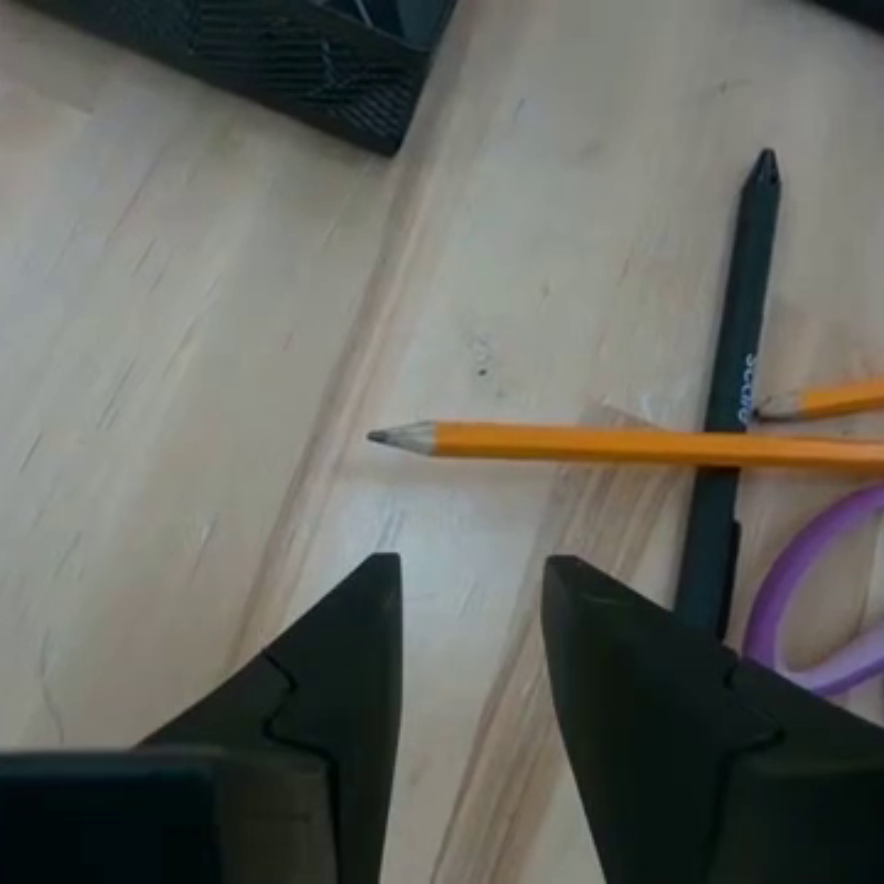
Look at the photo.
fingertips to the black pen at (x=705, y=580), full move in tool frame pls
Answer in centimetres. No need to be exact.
right by 6, then down by 4, then forward by 7
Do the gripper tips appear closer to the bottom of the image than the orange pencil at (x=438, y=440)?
Yes.
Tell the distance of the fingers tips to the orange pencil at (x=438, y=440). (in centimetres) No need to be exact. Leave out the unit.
5
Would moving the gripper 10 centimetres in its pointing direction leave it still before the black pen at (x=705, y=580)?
No.
